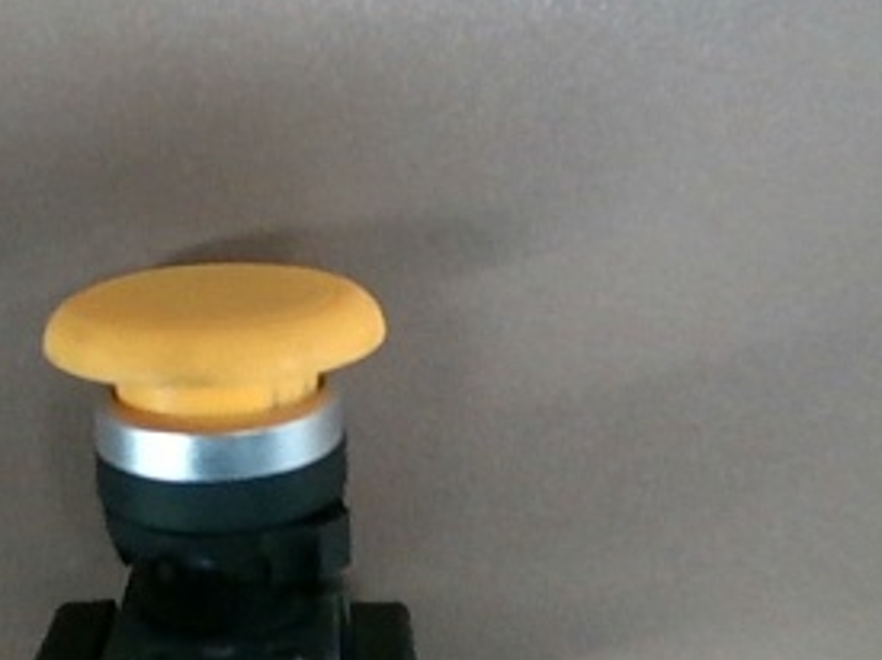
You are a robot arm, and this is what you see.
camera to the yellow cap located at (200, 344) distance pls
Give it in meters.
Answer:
~0.137 m
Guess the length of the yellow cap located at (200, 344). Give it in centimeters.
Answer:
~3.8 cm
